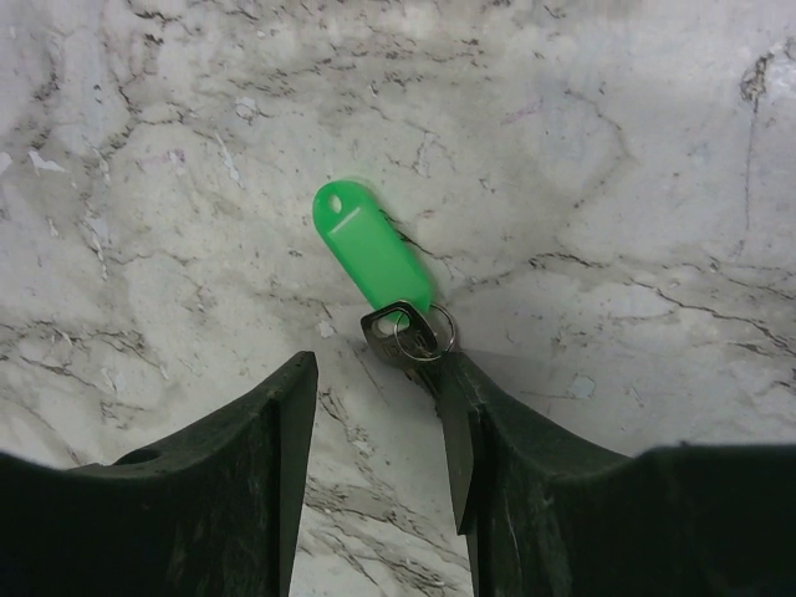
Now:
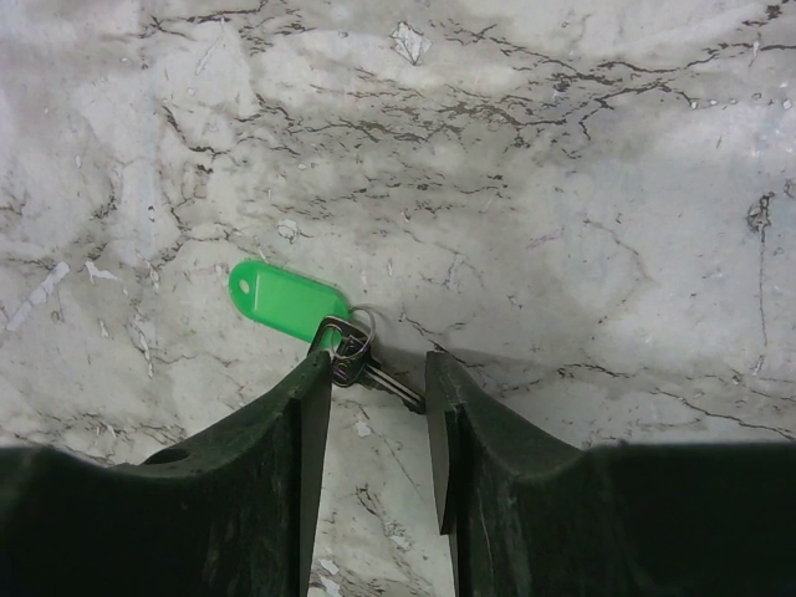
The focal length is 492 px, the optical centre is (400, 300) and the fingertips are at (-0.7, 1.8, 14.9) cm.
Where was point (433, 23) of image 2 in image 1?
out of view
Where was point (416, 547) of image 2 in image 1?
[378, 452]
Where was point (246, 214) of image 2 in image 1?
[201, 92]
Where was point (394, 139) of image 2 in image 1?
[362, 1]
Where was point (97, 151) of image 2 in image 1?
[33, 19]
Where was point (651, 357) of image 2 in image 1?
[627, 245]
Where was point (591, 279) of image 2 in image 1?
[569, 158]
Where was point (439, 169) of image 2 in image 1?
[410, 34]
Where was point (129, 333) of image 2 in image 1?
[81, 232]
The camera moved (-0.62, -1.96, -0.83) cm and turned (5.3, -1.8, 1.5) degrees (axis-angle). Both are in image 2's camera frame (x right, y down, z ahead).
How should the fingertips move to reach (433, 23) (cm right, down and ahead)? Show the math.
Match in image 1: out of view, so can't triangulate
Depth by eye: about 13.1 cm
Right of the camera = (x - centre x) * depth / focal length = (433 - 400) * 13.1 / 492 = 0.9 cm
Down from the camera = (y - centre y) * depth / focal length = (23 - 300) * 13.1 / 492 = -7.4 cm
Offset = (right, down, depth) - fingertips = (0.9, -7.4, 13.1) - (-0.7, 1.8, 14.9) = (1.6, -9.2, -1.8) cm
Between the fingers? no
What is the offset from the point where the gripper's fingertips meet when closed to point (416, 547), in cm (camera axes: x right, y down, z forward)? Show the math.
Match in image 1: (378, 452)
Lens distortion: small
With the camera's turn undone = (378, 452) rotated by (-5.3, 1.8, -1.5) degrees = (398, 504)
Disparity in y = 504 - 547 = -43 px
Pixels from centre = 504 - 300 = 204 px
Depth = (focal length * move down - pixels from centre * move ahead) / disparity = (492 * (-1.96) - 204 * (-0.83)) / (-43) = (-964.32 - (-169.32)) / (-43) = -795 / (-43) = 18.5 cm
Right of the camera = (x - centre x) * depth / focal length = (416 - 400) * 18.5 / 492 = 0.6 cm
Down from the camera = (y - centre y) * depth / focal length = (547 - 300) * 18.5 / 492 = 9.3 cm
Offset = (right, down, depth) - fingertips = (0.6, 9.3, 18.5) - (-0.7, 1.8, 14.9) = (1.3, 7.5, 3.6) cm
Between the fingers? no
